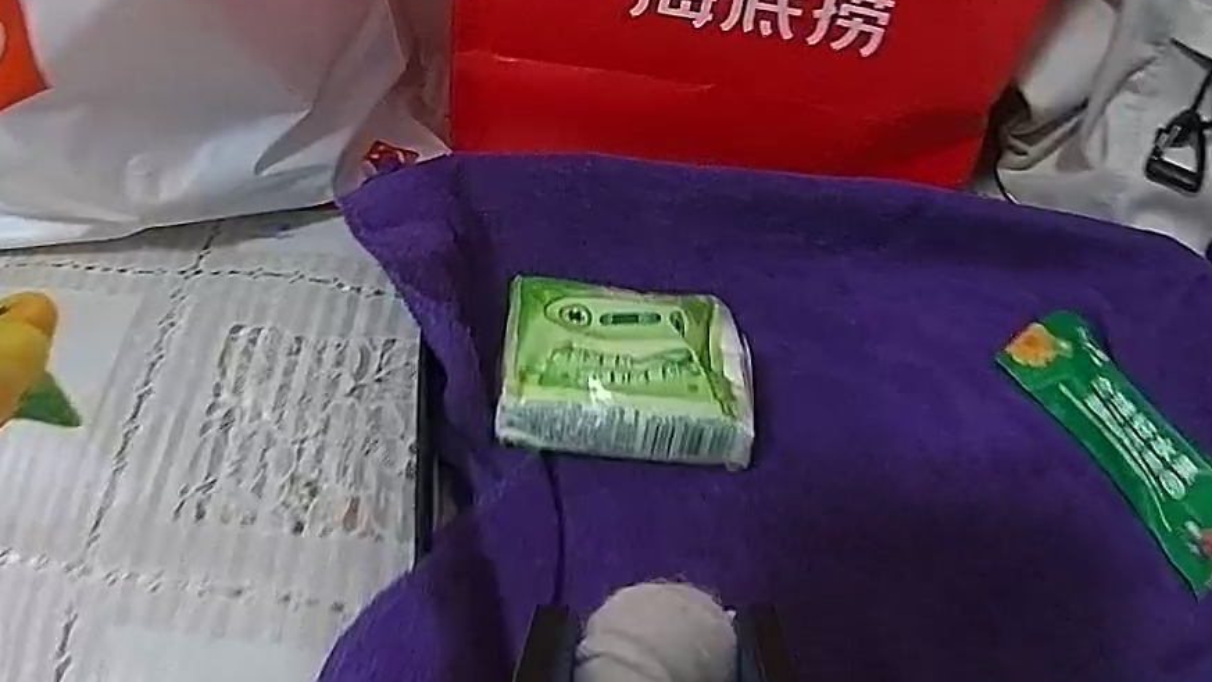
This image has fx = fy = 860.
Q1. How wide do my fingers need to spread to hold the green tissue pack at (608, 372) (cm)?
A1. 4.9 cm

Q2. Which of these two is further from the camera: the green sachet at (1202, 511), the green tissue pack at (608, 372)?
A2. the green sachet

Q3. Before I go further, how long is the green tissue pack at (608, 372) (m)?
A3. 0.072 m

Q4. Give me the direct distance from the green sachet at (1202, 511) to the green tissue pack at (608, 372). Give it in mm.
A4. 232 mm

